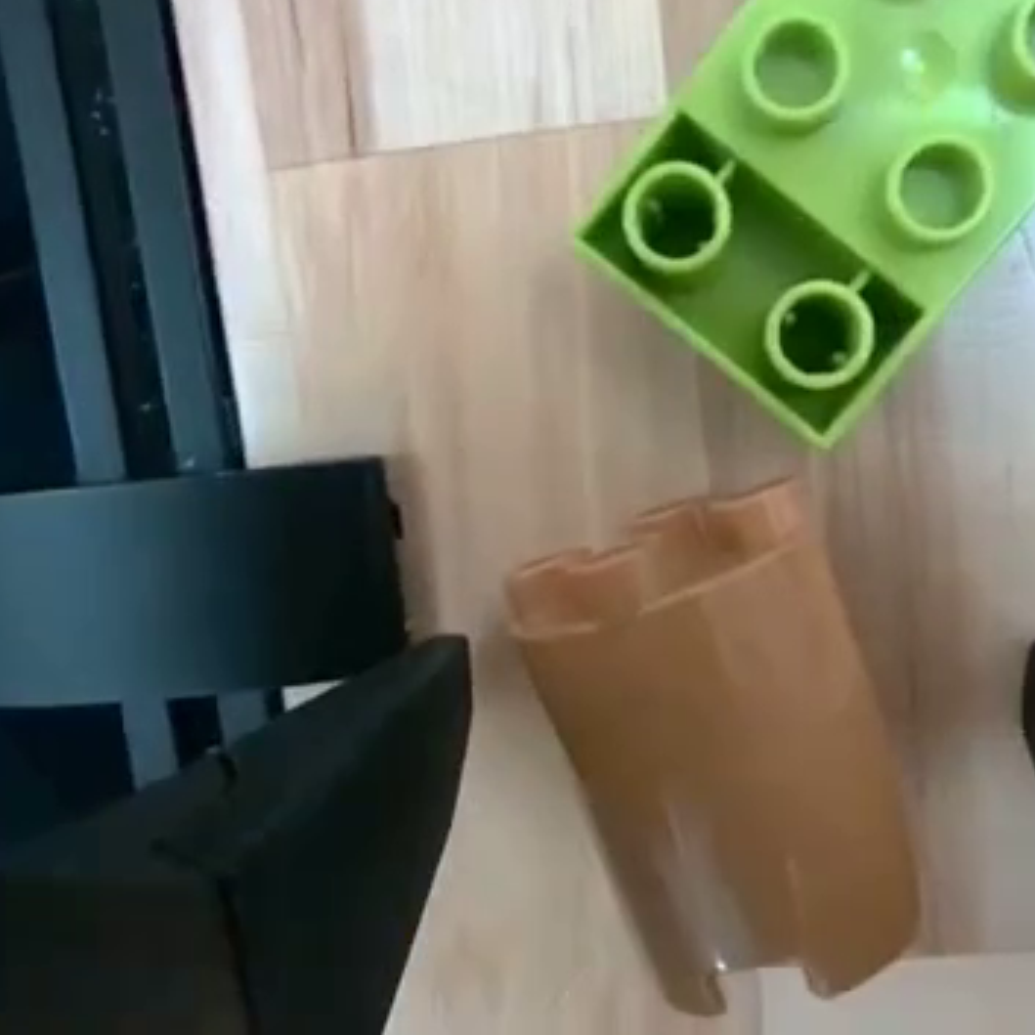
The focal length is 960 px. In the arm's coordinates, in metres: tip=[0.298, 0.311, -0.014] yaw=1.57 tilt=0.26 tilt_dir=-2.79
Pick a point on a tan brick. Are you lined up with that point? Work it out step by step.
Tan brick: pixel (722, 737)
Where the gripper would land: (754, 678)
Gap right in the image ≈ -0.003 m
Gap up in the image ≈ 0.000 m
Image right, in the arm's axes = (cos(yaw), sin(yaw)) = (cos(1.57), sin(1.57)) = (0.001, 1.000)
Image up, in the arm's axes = (-sin(yaw), cos(yaw)) = (-1.000, 0.001)
Move = gap right · image right + gap up · image up = -0.003 · (0.001, 1.000) + 0.000 · (-1.000, 0.001) = (0.000, -0.003) m
New position = tip + move = (0.298, 0.311) + (0.000, -0.003) = (0.298, 0.308) m
Distance to move = √(0.000² + (-0.003)²) = 0.003 m
Lined up (within 0.02 m)? 0.003 < 0.02, so yes
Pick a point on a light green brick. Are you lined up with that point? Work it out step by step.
Light green brick: pixel (901, 186)
Where the gripper would land: (754, 678)
Gap right in the image ≈ 0.011 m
Gap up in the image ≈ 0.049 m
Image right, in the arm's axes = (cos(yaw), sin(yaw)) = (cos(1.57), sin(1.57)) = (0.001, 1.000)
Image up, in the arm's axes = (-sin(yaw), cos(yaw)) = (-1.000, 0.001)
Move = gap right · image right + gap up · image up = 0.011 · (0.001, 1.000) + 0.049 · (-1.000, 0.001) = (-0.049, 0.011) m
New position = tip + move = (0.298, 0.311) + (-0.049, 0.011) = (0.249, 0.322) m
Distance to move = √((-0.049)² + 0.011²) = 0.050 m
Lined up (within 0.02 m)? 0.050 ≥ 0.02, so no
